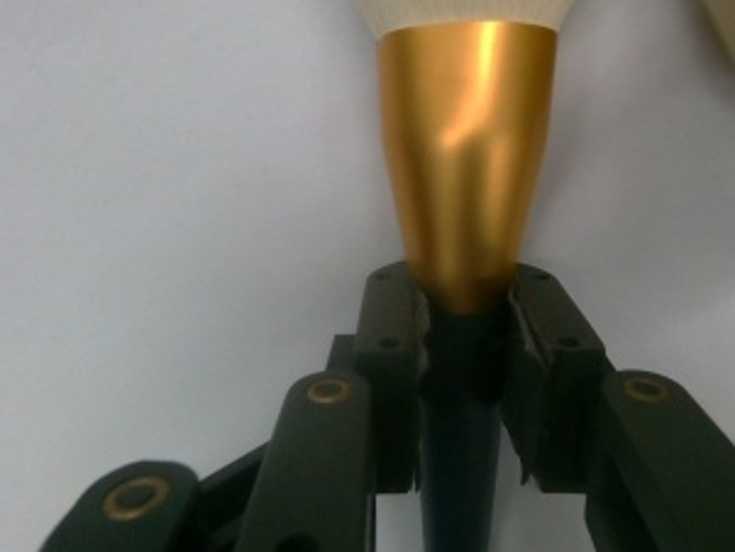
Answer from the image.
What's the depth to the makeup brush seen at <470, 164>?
69 millimeters
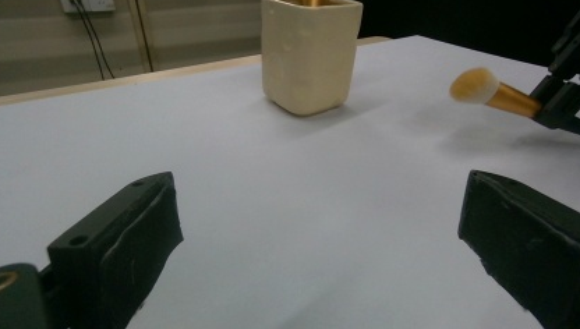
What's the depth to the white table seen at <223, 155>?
261 millimeters
